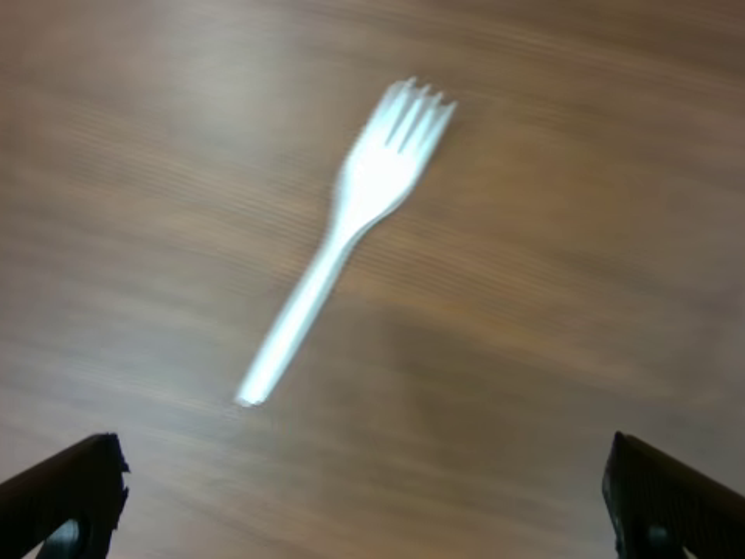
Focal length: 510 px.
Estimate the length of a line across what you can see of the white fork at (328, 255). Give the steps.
Actual size ≈ 17.7 cm
Endpoints: (240, 404), (427, 92)
Size in the image = √((427 − 240)² + (404 − 92)²) = 364 px
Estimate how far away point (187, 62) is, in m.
0.22
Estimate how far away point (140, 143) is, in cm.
23.5
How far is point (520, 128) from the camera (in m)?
0.22
